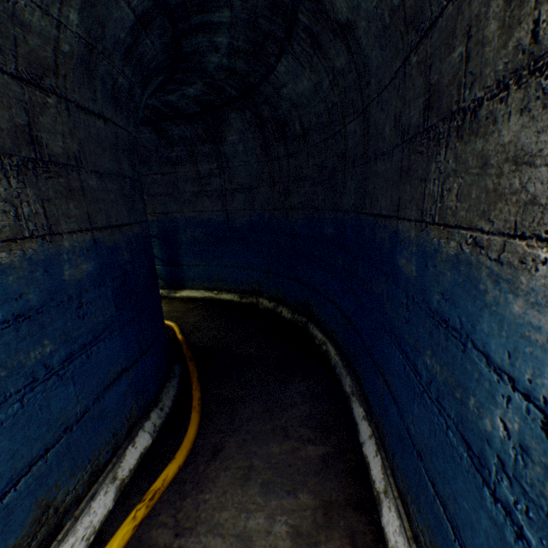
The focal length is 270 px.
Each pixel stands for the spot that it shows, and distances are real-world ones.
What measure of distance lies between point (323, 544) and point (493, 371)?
136 cm

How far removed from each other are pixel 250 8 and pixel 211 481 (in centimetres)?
327

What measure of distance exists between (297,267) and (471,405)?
3.03 m

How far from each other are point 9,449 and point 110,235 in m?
1.16

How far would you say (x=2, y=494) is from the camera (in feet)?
3.60

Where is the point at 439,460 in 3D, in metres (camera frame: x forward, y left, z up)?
(1.00, -0.61, -0.68)

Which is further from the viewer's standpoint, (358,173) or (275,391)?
(275,391)

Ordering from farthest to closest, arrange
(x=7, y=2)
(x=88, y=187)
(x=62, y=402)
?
(x=88, y=187), (x=62, y=402), (x=7, y=2)

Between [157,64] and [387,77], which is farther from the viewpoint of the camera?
[157,64]

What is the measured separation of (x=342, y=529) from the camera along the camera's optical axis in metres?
1.46

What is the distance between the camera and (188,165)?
461cm

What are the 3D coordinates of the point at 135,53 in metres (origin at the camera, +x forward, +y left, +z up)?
(1.87, 0.94, 1.50)

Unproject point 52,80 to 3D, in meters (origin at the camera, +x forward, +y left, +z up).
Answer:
(1.34, 1.08, 0.95)

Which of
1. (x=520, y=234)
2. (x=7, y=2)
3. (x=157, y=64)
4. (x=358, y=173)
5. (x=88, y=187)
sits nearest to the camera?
(x=520, y=234)

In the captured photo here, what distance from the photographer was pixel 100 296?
65.6 inches

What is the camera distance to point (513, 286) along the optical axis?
0.64 meters

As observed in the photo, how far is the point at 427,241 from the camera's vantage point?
106 centimetres

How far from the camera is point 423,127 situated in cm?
107

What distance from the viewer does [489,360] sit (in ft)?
2.38

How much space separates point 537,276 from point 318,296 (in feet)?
9.19

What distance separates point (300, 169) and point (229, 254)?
2057mm

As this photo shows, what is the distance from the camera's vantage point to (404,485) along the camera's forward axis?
1.36m

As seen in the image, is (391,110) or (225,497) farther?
(225,497)
